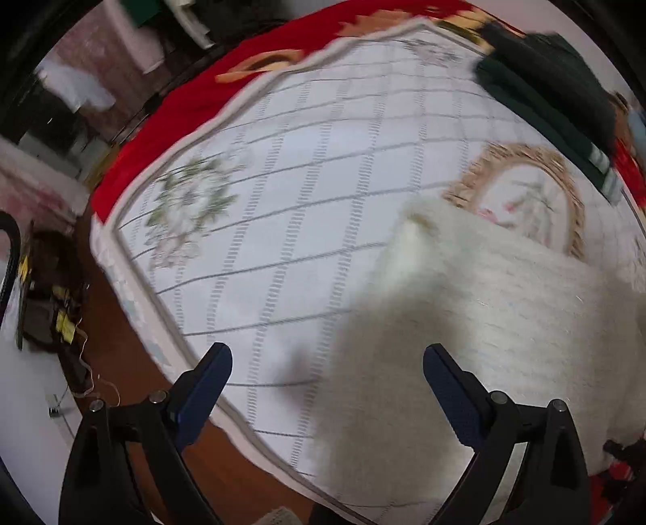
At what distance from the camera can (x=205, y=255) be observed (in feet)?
0.762

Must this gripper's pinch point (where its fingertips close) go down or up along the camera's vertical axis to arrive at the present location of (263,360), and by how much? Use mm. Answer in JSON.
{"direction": "down", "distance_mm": 42}

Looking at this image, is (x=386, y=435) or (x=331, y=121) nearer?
(x=386, y=435)

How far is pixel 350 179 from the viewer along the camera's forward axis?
23.8 cm

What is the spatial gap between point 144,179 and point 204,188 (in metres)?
0.118

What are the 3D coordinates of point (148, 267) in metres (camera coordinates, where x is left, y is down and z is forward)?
(0.216, -0.010, 0.235)

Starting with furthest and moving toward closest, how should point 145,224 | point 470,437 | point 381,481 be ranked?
point 145,224 → point 381,481 → point 470,437

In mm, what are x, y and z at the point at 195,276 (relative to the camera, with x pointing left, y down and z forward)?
(139, 1, 228)

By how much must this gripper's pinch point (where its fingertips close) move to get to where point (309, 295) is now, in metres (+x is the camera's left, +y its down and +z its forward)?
(0.017, -0.017, 0.085)

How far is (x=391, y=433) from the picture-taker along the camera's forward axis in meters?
0.178

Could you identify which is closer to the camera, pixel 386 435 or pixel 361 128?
pixel 386 435

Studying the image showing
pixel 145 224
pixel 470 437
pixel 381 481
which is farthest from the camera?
pixel 145 224

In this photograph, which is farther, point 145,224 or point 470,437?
point 145,224

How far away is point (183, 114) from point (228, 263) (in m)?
0.304

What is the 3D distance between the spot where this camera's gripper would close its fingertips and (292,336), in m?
0.086

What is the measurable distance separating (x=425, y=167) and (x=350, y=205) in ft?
0.325

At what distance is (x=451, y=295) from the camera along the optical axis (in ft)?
0.667

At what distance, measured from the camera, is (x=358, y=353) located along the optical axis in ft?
0.656

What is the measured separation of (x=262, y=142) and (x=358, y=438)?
13.17 inches

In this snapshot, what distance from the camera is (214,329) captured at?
0.710 feet

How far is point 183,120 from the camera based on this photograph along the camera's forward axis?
0.287 metres

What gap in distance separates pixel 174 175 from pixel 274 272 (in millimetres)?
202

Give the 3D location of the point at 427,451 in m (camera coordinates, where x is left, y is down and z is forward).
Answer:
(-0.091, 0.162, 0.169)

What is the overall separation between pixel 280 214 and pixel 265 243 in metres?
0.033

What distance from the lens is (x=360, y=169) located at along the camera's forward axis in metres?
0.239

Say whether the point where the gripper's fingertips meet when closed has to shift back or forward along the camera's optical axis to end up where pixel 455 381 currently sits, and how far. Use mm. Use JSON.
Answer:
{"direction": "back", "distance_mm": 53}

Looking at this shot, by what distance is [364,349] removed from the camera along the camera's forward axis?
200 mm
